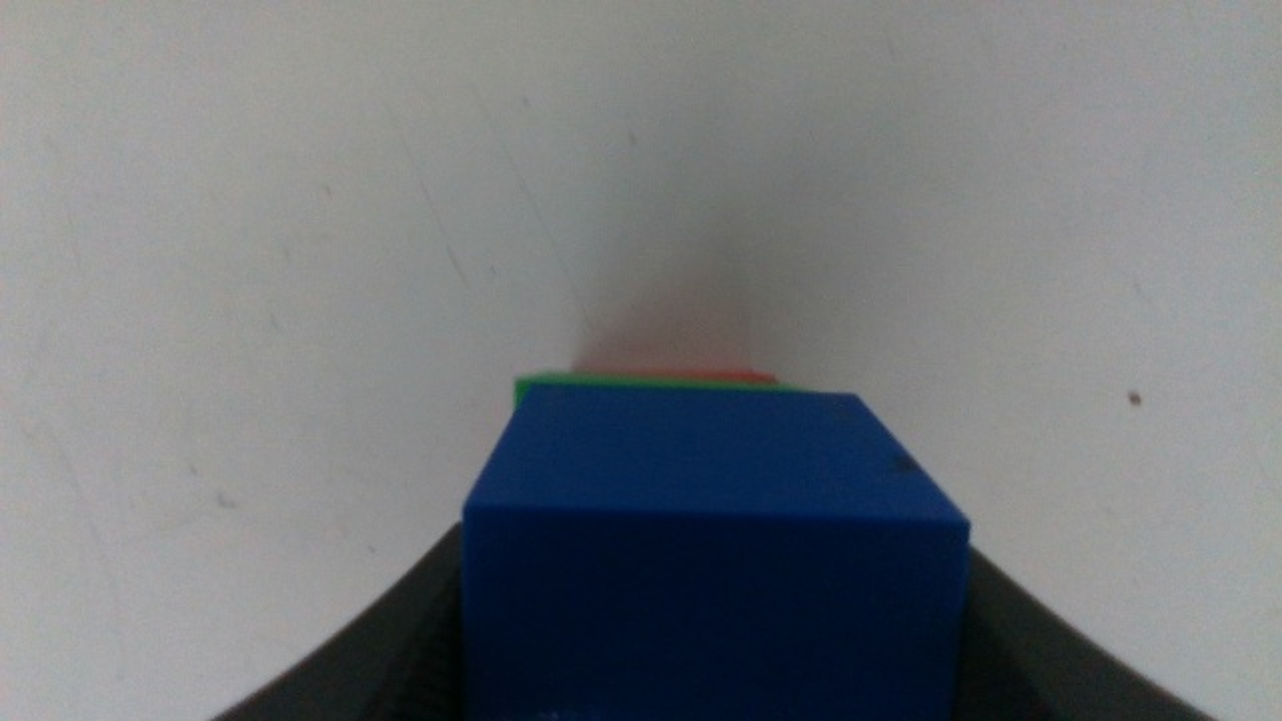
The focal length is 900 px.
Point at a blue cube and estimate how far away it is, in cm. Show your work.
Position in the image: (714, 533)
Opposite edges: (463, 553), (966, 553)
Size in pixels = 966 − 463 = 503 px
Physical size ≈ 5.6 cm
Depth = focal length × physical size ÷ size in pixels = 900 × 5.6 ÷ 503 = 10.0 cm
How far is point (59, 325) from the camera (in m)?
0.237
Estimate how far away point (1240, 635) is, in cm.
24.6
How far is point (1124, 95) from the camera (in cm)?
24.9
